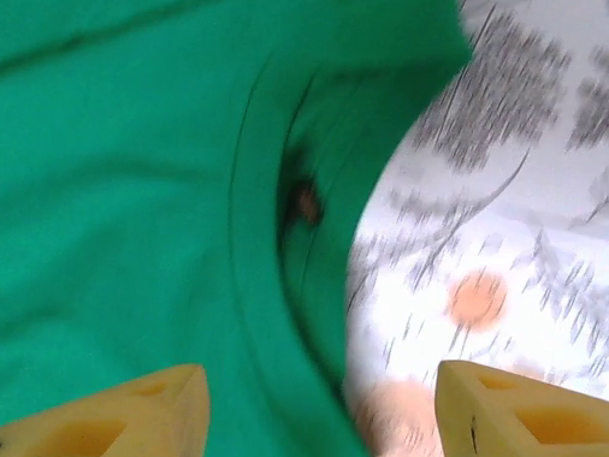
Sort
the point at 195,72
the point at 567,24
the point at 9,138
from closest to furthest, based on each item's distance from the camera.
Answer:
the point at 567,24, the point at 195,72, the point at 9,138

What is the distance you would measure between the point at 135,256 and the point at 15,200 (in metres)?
0.07

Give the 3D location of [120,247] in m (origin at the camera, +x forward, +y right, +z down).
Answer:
(0.211, -0.082, 0.008)

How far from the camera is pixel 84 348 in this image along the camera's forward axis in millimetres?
216

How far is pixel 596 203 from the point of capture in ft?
0.51

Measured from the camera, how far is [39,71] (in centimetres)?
22.0

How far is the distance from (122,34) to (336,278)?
0.478 feet

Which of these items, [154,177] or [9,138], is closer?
[154,177]

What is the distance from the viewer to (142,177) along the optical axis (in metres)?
0.21

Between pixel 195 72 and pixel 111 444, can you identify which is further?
pixel 195 72

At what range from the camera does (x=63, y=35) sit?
219mm

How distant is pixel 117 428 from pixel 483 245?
13.4cm

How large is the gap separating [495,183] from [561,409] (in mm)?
108

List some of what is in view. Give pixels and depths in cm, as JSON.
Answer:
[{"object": "collar", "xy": [254, 218], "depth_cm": 19.0}]

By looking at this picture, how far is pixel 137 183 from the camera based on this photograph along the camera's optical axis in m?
0.21

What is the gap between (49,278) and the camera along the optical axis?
0.722 ft

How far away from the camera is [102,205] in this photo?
8.32 inches

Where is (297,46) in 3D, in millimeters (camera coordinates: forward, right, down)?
(187, -3, -74)
